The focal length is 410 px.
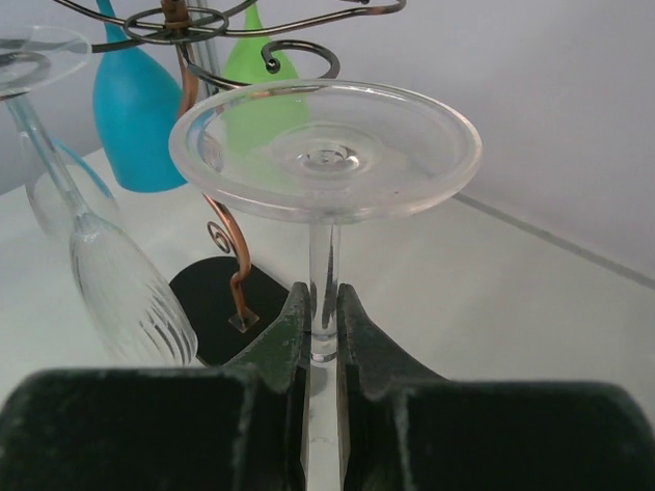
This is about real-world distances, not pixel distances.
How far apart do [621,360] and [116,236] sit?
0.498m

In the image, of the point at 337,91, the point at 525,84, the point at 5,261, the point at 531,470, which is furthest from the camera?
the point at 5,261

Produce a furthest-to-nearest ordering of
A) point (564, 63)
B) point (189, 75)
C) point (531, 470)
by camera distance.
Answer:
point (564, 63), point (189, 75), point (531, 470)

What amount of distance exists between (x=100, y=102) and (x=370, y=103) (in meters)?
0.280

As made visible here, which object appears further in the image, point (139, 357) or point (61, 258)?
point (61, 258)

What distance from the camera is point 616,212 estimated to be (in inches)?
19.84

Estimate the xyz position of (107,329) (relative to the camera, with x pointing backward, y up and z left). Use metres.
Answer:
(-0.238, -0.050, 0.130)

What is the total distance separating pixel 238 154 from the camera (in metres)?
0.102

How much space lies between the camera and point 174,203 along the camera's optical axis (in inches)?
23.92

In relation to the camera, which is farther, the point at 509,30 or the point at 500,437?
the point at 509,30

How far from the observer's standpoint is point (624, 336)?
1.482 ft

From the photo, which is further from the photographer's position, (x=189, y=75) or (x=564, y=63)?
(x=564, y=63)

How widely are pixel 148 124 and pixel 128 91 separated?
0.026m

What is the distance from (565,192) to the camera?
53.2 centimetres

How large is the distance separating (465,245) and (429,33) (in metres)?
0.285

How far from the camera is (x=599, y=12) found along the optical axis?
1.324 feet

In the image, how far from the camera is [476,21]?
0.481 metres

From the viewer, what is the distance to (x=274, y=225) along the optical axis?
575 mm

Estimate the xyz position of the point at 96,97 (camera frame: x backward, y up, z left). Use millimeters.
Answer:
(-315, 116, 181)

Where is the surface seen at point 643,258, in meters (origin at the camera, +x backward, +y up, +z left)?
(-0.514, -0.017, -0.408)

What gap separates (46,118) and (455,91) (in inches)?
26.01

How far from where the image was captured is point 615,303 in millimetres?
484

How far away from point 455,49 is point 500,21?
0.065m
